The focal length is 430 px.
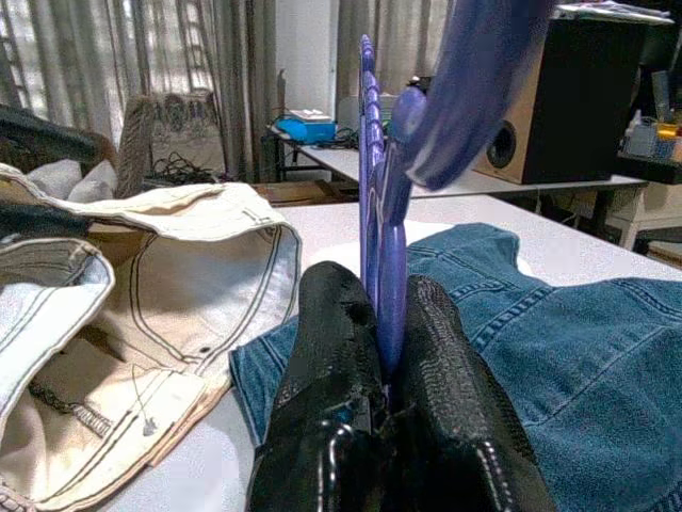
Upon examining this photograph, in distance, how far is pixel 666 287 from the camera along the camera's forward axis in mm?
264

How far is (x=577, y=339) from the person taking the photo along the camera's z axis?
225mm

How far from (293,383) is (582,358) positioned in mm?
199

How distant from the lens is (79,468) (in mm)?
212

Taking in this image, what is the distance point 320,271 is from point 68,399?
236mm

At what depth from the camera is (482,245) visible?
406 mm

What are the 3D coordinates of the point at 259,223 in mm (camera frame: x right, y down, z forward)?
(-62, -22, 311)

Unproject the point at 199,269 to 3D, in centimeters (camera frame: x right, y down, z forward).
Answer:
(-11.2, 1.3, 33.0)

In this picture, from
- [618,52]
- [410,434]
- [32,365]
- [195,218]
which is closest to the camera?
[410,434]

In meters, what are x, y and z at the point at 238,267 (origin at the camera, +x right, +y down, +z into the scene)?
(-0.083, 0.011, 0.333)

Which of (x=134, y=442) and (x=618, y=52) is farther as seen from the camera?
(x=618, y=52)

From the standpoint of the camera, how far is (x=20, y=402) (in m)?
0.216

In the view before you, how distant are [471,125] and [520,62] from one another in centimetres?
1.0

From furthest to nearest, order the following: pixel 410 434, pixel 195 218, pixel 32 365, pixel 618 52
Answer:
pixel 618 52 → pixel 195 218 → pixel 32 365 → pixel 410 434

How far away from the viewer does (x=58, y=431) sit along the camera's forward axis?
0.748ft

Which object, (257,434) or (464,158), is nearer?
(464,158)

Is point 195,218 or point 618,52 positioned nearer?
point 195,218

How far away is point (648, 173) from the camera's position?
982 millimetres

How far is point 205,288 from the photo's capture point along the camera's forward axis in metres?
0.326

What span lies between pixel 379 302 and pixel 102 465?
21.4cm

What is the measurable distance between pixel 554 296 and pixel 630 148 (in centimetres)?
101.3

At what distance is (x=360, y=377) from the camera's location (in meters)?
0.060

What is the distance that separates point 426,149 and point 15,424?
24.5cm
